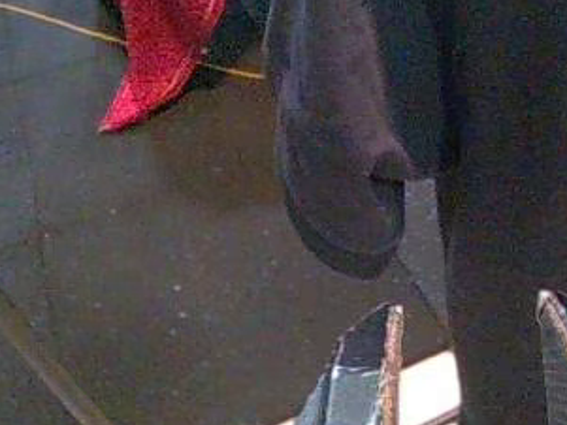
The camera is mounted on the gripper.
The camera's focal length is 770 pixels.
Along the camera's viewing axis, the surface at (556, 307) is ten centimetres out.
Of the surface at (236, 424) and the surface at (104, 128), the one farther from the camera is the surface at (104, 128).
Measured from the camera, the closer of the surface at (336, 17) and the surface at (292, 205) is the surface at (336, 17).
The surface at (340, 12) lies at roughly twenty-six centimetres from the camera.
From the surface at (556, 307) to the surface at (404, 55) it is eighteen centimetres.
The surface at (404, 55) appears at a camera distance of twenty-seven centimetres.
